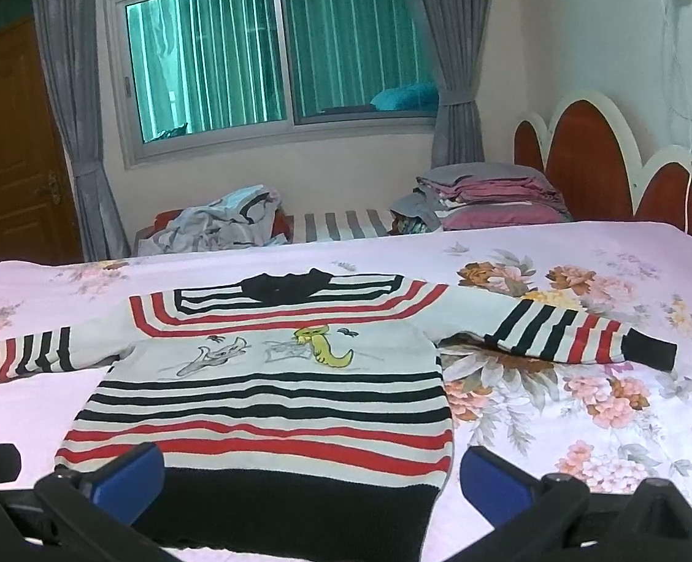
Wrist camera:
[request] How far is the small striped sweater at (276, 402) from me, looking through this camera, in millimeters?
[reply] I'd estimate 484 mm.
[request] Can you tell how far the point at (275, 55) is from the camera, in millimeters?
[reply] It's roughly 2108 mm from the lens.
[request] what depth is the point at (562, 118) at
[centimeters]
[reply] It's about 165.3 cm away.
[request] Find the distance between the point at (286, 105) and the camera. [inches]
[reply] 86.0 in, roughly.
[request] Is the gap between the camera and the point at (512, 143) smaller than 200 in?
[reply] Yes
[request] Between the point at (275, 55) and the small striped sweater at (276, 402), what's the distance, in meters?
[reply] approx 2.088 m
